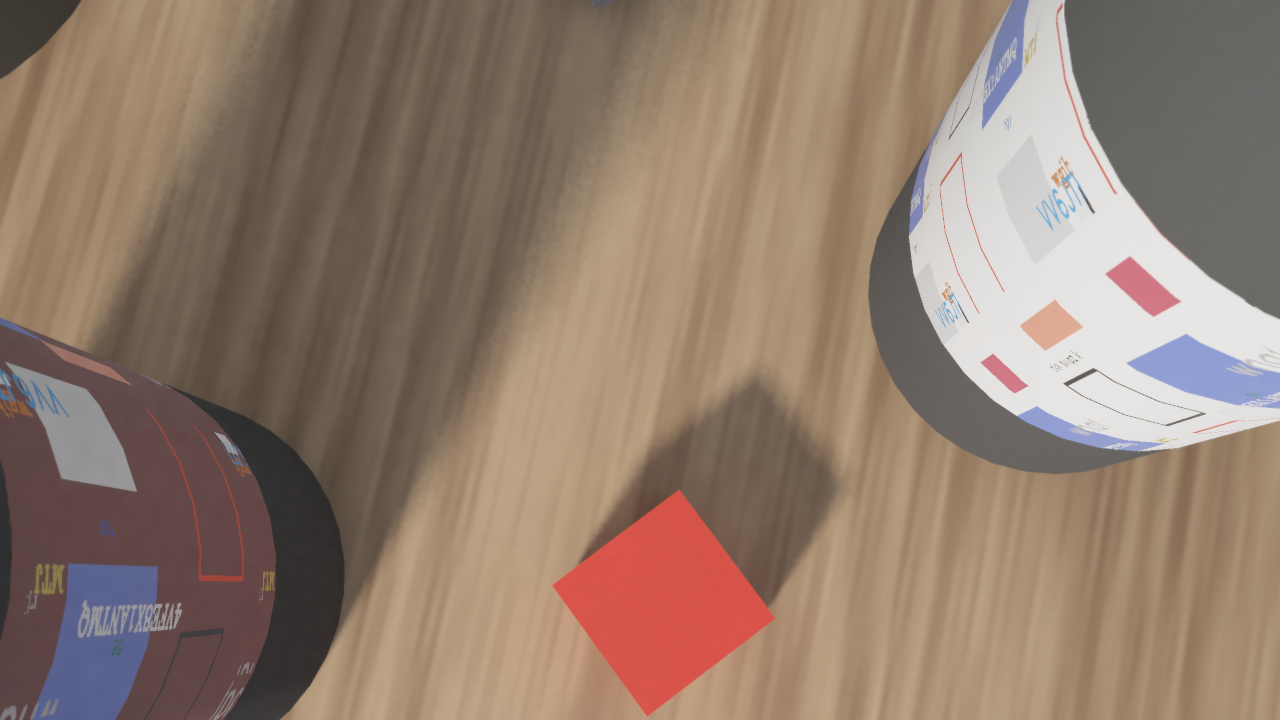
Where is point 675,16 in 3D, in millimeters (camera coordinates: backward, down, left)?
(-238, -60, -6)

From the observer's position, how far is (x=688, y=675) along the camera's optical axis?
0.197 m

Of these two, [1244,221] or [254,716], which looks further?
[254,716]

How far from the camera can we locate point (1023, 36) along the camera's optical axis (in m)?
0.130

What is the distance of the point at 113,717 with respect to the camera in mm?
138

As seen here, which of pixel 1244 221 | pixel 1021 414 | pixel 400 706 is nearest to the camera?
pixel 1244 221

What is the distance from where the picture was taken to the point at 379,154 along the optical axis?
235mm

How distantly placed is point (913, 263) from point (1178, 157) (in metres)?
0.086

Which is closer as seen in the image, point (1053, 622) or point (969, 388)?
point (969, 388)

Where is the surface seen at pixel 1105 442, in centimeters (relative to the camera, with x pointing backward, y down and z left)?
(-17.9, 1.1, -6.1)

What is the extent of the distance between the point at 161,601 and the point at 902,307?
112 mm

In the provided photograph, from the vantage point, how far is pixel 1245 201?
0.099m

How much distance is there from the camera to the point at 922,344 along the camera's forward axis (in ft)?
0.650

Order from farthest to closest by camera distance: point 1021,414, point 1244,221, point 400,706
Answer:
point 400,706
point 1021,414
point 1244,221

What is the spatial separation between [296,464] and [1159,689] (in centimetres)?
14.3

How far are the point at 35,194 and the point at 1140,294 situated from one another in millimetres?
188

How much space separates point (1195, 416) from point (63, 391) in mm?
119

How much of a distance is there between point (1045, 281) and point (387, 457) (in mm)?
123

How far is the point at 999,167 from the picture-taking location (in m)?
0.140

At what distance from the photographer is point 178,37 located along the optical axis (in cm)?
23.9

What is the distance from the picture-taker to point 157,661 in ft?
0.474

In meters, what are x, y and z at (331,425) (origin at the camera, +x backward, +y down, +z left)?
(-0.228, 0.011, 0.052)
